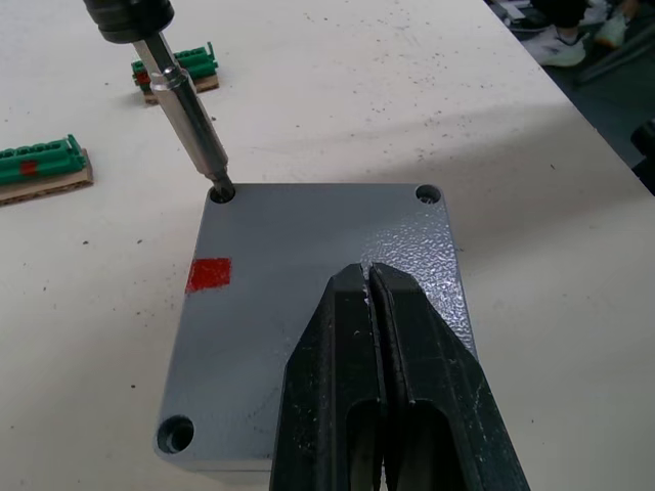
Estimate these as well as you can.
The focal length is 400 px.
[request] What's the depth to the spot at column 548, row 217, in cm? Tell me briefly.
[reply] It's 19.4 cm away.
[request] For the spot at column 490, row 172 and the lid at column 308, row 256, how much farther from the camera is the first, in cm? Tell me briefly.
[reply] Depth difference is 10.1 cm.
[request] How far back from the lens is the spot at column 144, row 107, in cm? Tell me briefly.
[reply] Around 23.9 cm.
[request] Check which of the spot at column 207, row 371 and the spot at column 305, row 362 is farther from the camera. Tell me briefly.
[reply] The more distant is the spot at column 207, row 371.
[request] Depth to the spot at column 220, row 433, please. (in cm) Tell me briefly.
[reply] About 8.5 cm from the camera.
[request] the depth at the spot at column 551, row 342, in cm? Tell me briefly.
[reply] Close to 15.8 cm.
